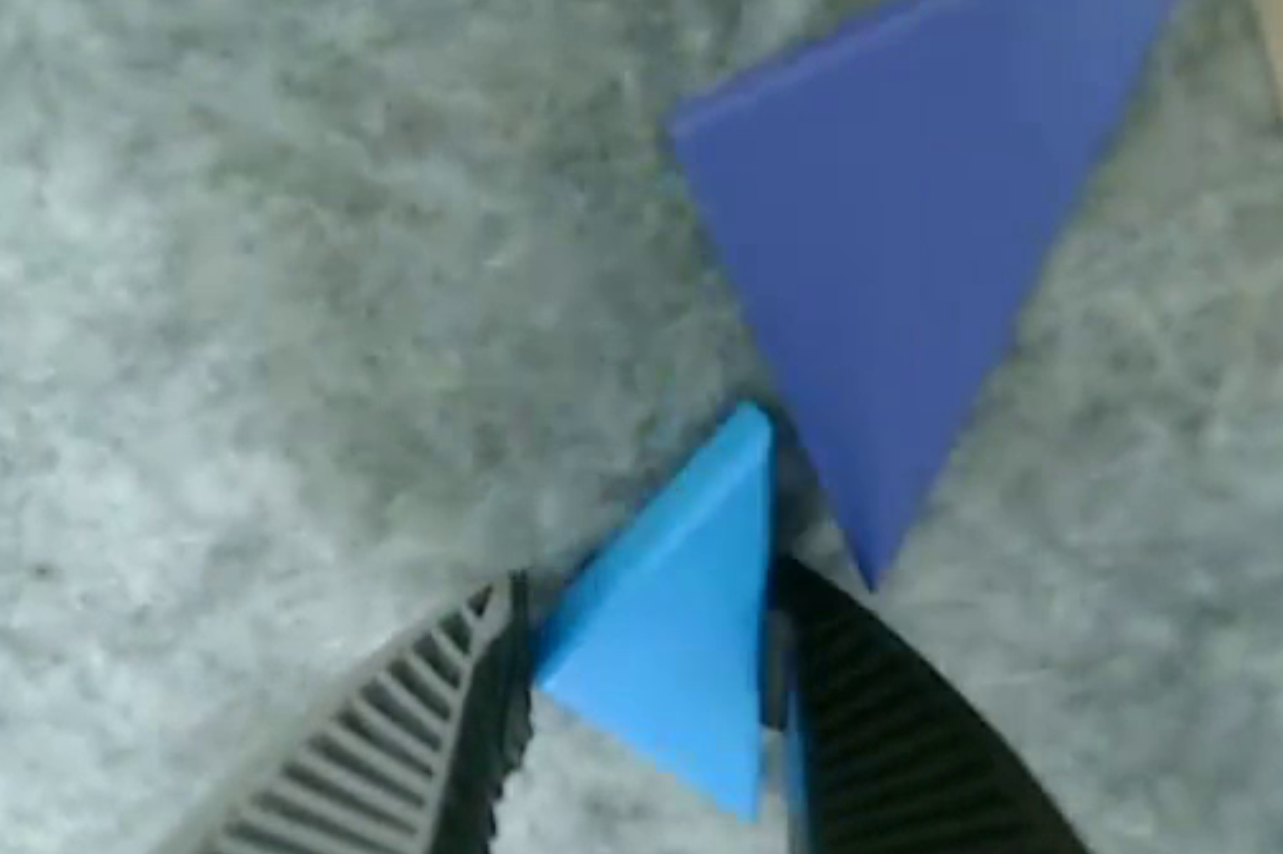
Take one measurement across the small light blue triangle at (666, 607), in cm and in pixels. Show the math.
Actual span ≈ 2.1 cm
Edges: (560, 603), (766, 612)
Span in pixels = √((766 − 560)² + (612 − 603)²) = 206 px
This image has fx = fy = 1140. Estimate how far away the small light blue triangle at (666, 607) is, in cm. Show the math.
Depth = focal length × actual span ÷ span in pixels = 1140 × 2.1 ÷ 206 = 11.6 cm
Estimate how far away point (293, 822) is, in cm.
9.0
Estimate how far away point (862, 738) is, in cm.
9.9
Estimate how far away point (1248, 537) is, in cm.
11.2
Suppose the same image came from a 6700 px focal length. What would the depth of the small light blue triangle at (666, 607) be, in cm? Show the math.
Depth = focal length × actual span ÷ span in pixels = 6700 × 2.1 ÷ 206 = 68.3 cm
